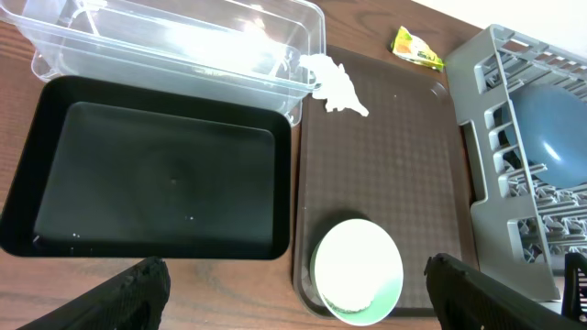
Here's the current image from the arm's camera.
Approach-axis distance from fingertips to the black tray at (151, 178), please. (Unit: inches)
9.3 inches
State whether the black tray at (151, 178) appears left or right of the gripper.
left
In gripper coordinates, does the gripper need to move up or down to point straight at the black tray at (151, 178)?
down
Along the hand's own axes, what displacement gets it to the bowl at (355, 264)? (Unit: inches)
3.1 inches to the right; 8.4 inches down; 8.7 inches forward
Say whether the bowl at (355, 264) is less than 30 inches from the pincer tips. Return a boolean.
true
